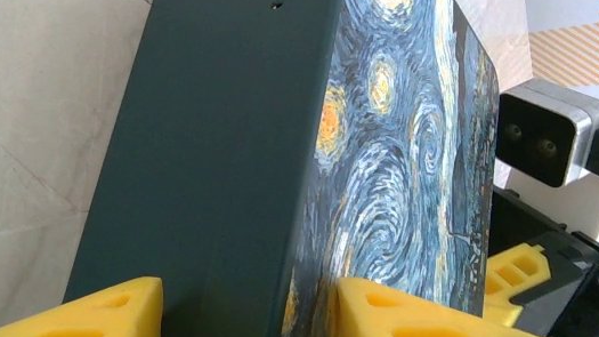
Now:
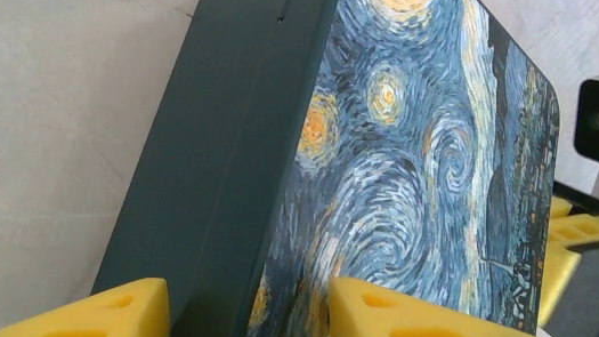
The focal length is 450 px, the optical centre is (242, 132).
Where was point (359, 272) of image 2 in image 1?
moved
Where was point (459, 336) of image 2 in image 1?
on the gripper
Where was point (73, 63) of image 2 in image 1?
out of view
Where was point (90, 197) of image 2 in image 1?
[4, 210]
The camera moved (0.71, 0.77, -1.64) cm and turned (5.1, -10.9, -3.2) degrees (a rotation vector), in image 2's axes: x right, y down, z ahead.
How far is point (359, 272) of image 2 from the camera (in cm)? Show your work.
Match in image 1: it moved, so can't triangulate
Estimated depth ≈ 9.9 cm
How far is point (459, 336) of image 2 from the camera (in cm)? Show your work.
Match in image 1: it moves with the camera, so can't triangulate
Estimated depth ≈ 6.8 cm
